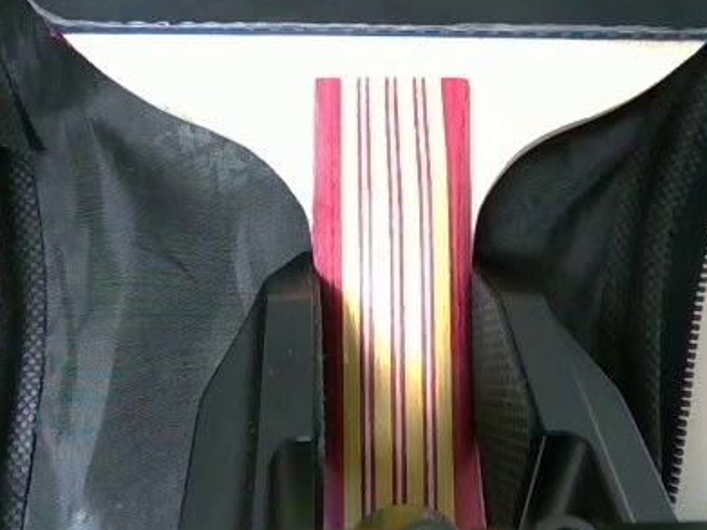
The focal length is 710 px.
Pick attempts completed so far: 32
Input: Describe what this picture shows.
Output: Dark gripper fingers are on either side of a flat, lengthwise-striped pink, cream and yellow object, with black fabric-like material on both sides and a bright white area behind it.
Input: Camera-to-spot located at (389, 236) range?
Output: The depth is 0.112 m.
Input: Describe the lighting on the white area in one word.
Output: Bright
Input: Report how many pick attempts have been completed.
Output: 32 pick attempts have been completed.
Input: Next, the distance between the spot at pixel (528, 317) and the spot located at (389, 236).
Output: approx 0.025 m
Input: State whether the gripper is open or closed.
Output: Closed on an object
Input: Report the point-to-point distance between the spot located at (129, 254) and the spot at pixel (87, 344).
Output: They're about 0.020 m apart.
